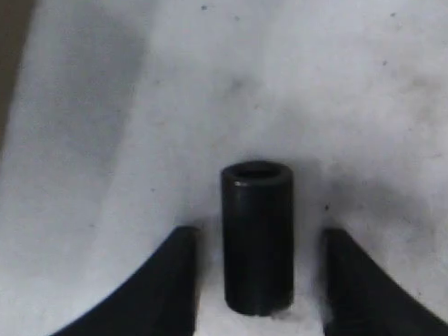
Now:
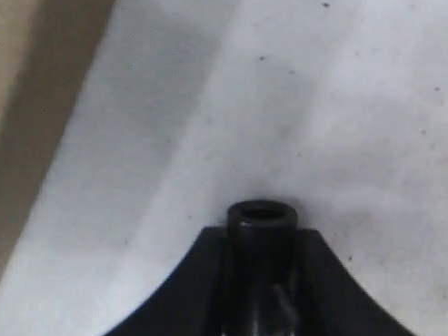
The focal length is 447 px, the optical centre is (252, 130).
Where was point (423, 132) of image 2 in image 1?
[384, 63]
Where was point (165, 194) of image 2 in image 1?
[127, 167]
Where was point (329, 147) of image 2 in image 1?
[288, 93]
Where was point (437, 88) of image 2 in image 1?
[393, 14]
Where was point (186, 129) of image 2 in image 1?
[136, 96]
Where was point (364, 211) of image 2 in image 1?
[336, 156]
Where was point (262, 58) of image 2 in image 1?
[203, 7]
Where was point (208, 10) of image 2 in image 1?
out of view
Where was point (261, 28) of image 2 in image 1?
out of view
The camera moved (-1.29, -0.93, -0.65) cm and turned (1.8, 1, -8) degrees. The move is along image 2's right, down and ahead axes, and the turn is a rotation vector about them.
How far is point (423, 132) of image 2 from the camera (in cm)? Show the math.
Same point in image 1: (384, 63)
Lens distortion: small
Without the rotation = (384, 63) rotated by (-1.8, -1, 8) degrees = (382, 96)
Disparity in x = 382 - 423 = -41 px
Pixels from centre = 382 - 252 = 130 px
Depth = (focal length * move right - pixels from centre * move ahead) / disparity = (447 * (-1.29) - 130 * (-0.65)) / (-41) = (-576.63 - (-84.5)) / (-41) = -492.13 / (-41) = 12.0 cm
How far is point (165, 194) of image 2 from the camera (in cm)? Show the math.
Same point in image 1: (127, 167)
Lens distortion: small
Without the rotation = (127, 167) rotated by (-1.8, -1, 8) degrees = (113, 163)
Disparity in x = 113 - 165 = -52 px
Pixels from centre = 113 - 252 = -139 px
Depth = (focal length * move right - pixels from centre * move ahead) / disparity = (447 * (-1.29) - (-139) * (-0.65)) / (-52) = (-576.63 - 90.35) / (-52) = -666.98 / (-52) = 12.8 cm
